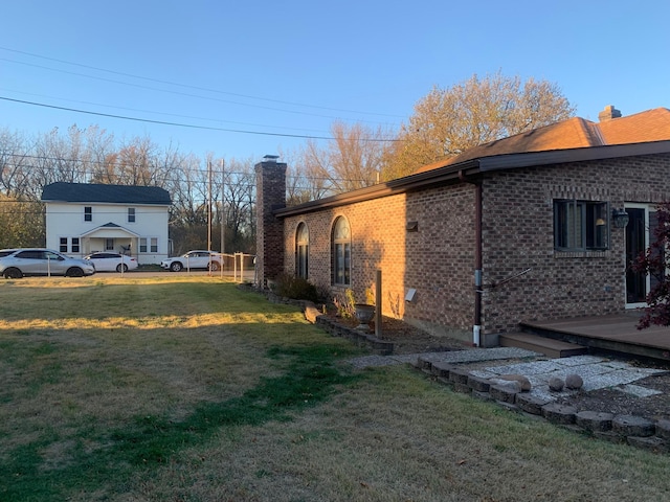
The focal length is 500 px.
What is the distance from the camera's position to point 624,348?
6820 mm

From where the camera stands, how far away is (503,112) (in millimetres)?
28125

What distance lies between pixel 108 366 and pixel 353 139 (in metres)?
31.3

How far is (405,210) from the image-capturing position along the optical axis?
10.3 m

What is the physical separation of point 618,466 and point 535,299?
506 centimetres

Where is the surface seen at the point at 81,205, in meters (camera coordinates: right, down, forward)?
(-19.55, -3.51, 38.69)

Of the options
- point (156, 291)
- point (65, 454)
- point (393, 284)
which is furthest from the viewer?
point (156, 291)

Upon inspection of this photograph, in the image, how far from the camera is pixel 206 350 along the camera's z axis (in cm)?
769

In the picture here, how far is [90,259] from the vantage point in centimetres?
3117

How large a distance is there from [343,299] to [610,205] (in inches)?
255

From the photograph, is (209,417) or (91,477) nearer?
(91,477)

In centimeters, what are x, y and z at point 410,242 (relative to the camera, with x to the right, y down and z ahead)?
(152, -18, 1009)

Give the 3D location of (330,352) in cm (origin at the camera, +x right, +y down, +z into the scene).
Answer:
(-7, 155, 765)

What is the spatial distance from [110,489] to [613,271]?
8829 mm

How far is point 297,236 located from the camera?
1650 centimetres

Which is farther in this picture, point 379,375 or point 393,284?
point 393,284

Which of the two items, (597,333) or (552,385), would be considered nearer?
(552,385)

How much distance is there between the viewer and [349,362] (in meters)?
7.01

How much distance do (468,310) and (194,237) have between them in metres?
40.9

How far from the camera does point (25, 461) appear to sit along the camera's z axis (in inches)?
146

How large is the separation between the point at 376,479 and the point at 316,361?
3.72m

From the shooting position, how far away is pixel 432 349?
26.1ft

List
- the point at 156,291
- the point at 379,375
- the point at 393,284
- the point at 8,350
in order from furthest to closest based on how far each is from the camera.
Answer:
the point at 156,291
the point at 393,284
the point at 8,350
the point at 379,375
